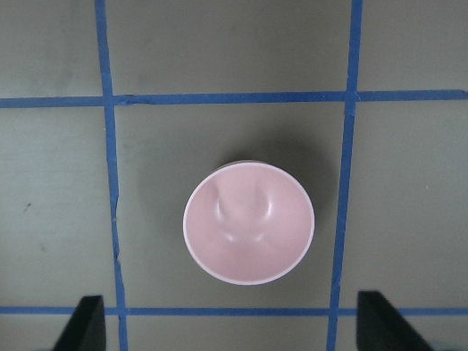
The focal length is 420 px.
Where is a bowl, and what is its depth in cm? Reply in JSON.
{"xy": [250, 214], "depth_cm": 42.6}
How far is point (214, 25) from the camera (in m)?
0.38
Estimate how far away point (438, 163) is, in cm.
40.8
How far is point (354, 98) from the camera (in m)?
0.40
